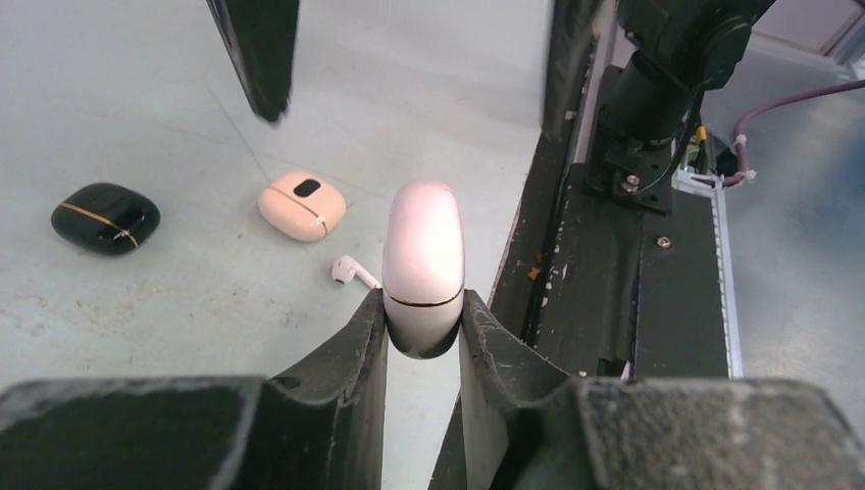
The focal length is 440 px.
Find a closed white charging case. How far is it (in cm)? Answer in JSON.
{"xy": [421, 259], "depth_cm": 11.3}
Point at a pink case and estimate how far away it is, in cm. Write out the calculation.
Location: (302, 203)
Endpoints: (270, 182), (334, 228)
Apparent size = √((334 − 270)² + (228 − 182)²) = 79 px
True size ≈ 5.3 cm
Depth = focal length × true size / apparent size = 440 × 5.3 / 79 = 29.5 cm
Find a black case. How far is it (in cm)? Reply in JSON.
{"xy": [104, 216], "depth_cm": 25.7}
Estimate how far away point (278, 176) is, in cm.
32.4
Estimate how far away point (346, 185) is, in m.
0.327
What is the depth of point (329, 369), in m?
0.082
